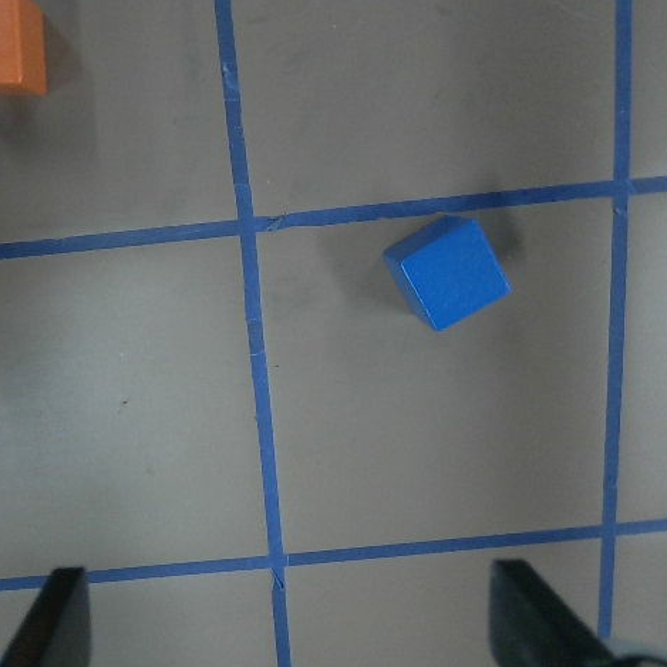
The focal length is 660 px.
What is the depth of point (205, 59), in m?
0.399
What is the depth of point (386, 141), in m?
0.410
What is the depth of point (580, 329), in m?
0.436
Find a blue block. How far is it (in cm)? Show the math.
Location: (447, 269)
Edge pixels: (424, 229), (470, 313)
Span in pixels = √((470 − 424)² + (313 − 229)²) = 96 px
Real span ≈ 5.9 cm
Distance = focal length × real span / span in pixels = 660 × 5.9 / 96 = 40.6 cm
